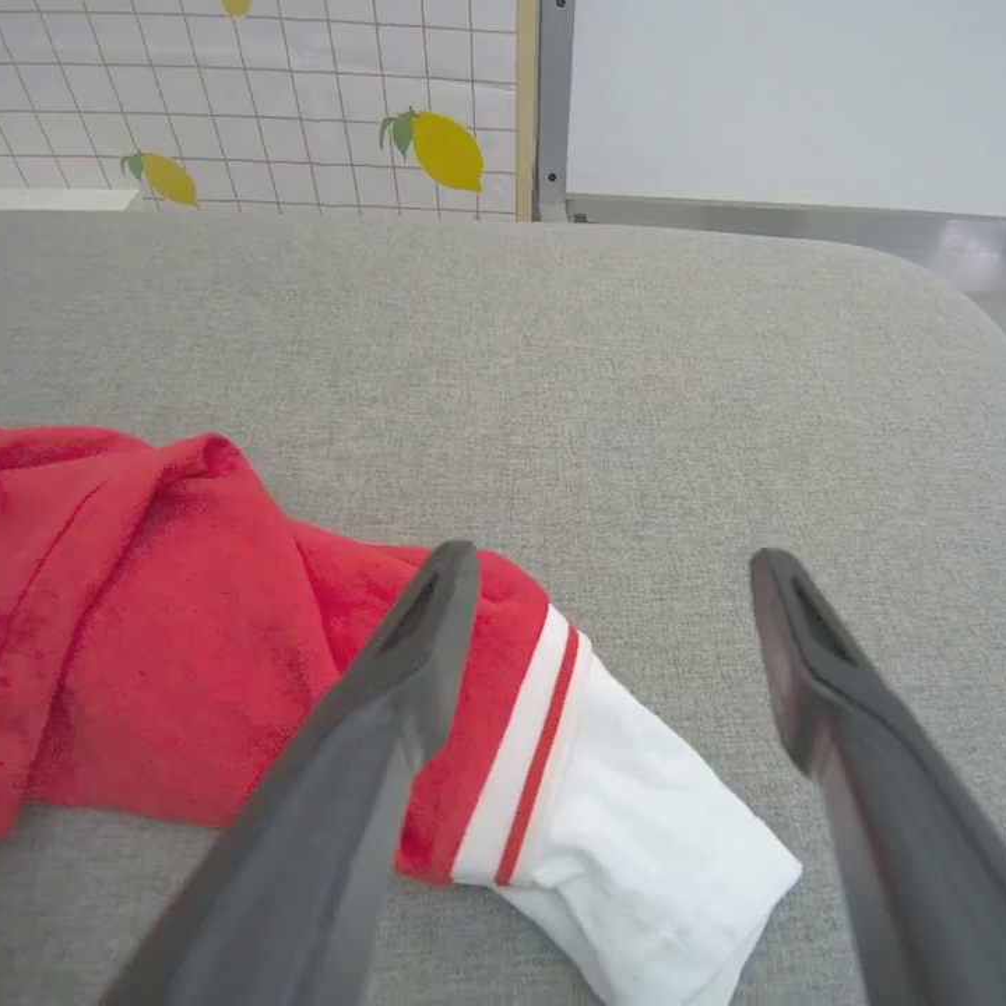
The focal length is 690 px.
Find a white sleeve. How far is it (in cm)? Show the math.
Pixel: (644, 854)
Edge pixels: (555, 942), (704, 763)
Span in the image = sqrt((704 - 555)^2 + (942 - 763)^2) = 233 px
Real span ≈ 5.6 cm
Depth = focal length * real span / span in the image = 690 * 5.6 / 233 = 16.6 cm
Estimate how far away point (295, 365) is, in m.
0.29
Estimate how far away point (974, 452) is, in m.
0.31
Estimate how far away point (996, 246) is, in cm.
121.9
